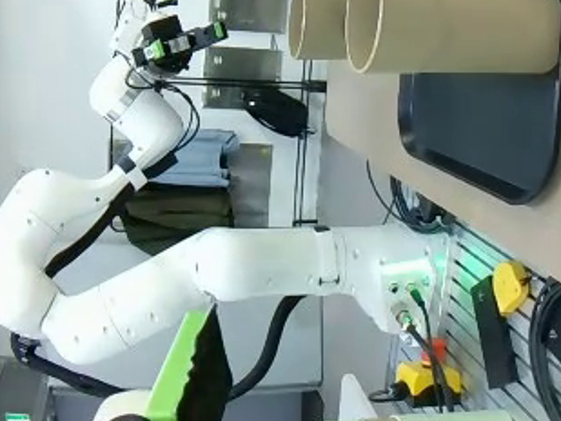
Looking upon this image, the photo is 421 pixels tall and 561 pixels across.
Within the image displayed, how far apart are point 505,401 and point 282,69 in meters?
3.58

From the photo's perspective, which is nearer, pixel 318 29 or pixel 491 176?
pixel 491 176

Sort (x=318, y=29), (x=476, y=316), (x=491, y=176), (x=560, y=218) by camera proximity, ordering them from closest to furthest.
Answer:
(x=560, y=218), (x=491, y=176), (x=318, y=29), (x=476, y=316)

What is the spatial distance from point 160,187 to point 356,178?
4.148 ft

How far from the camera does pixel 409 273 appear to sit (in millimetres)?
1011

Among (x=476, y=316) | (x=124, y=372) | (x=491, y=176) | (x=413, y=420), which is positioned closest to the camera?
(x=491, y=176)

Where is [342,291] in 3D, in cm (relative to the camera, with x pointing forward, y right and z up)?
(105.6, 9.8, -13.1)

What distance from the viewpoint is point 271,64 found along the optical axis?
417.8cm

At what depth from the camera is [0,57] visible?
4.04 metres

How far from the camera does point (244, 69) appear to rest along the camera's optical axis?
417.5 centimetres

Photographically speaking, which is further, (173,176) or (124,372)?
(124,372)

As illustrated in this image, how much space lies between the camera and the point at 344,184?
12.598ft

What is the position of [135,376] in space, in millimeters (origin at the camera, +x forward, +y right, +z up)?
(4644, -1079, -1215)

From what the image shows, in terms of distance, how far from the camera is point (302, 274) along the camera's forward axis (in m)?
1.02

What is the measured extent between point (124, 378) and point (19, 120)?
1.95 metres

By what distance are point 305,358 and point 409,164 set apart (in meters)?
4.18

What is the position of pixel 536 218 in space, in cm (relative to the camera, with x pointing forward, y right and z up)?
(51.1, 20.9, -0.9)

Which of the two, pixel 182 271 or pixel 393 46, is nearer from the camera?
pixel 393 46

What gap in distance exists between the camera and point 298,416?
194.46 inches

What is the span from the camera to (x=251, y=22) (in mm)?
4100

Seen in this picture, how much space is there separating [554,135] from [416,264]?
0.57m

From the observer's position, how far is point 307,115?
4.25 meters

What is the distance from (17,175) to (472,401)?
13.011ft
